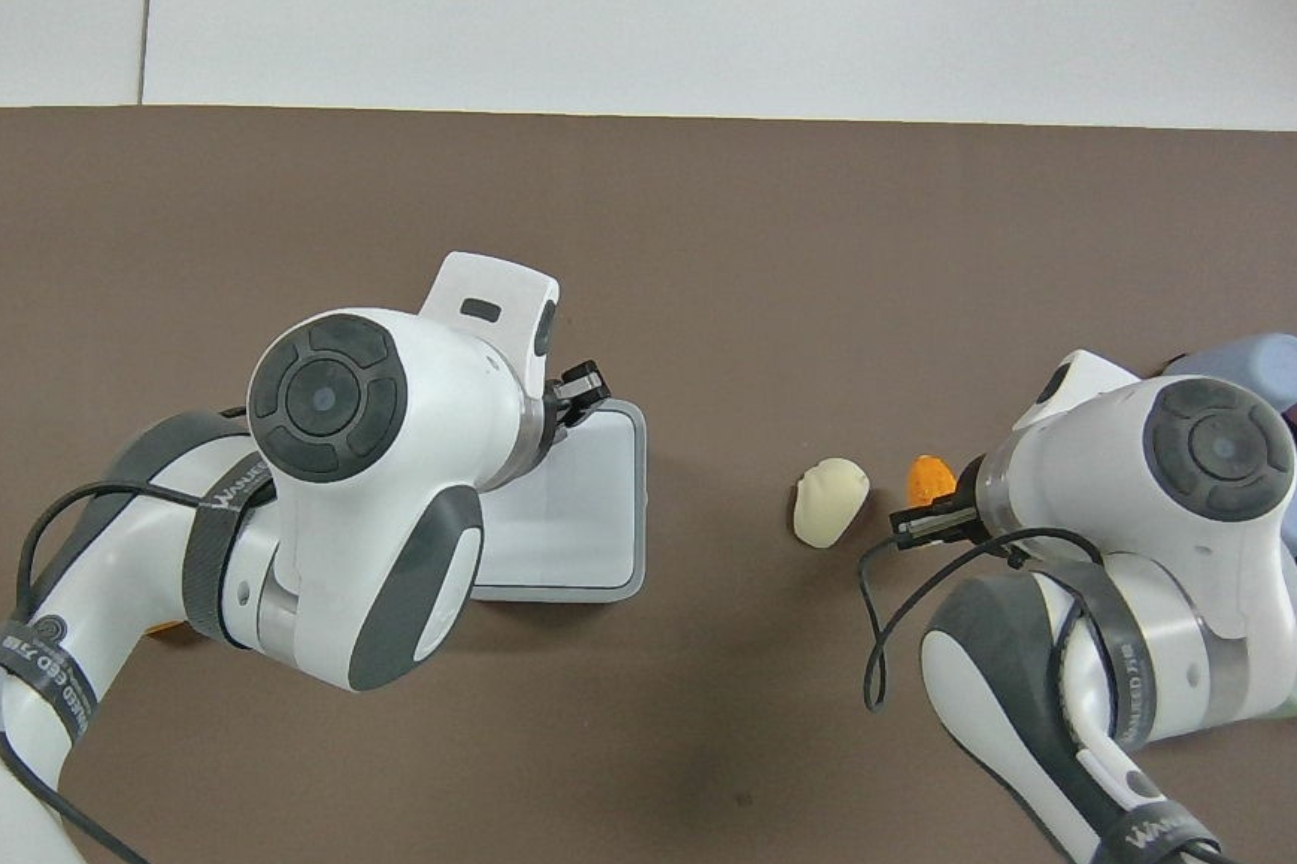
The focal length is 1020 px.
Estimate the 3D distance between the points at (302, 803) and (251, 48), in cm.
67.7
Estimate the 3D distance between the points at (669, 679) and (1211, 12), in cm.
80.7
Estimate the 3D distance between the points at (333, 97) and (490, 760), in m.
0.608
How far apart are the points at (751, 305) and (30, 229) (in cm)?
64.2
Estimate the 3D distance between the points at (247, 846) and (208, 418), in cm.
47.4
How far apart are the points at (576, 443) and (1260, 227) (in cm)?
67.1
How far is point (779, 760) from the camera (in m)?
0.854
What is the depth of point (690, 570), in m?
0.877
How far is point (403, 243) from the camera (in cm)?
91.0
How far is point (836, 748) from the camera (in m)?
0.858
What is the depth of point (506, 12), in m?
0.944
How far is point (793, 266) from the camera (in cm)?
91.5
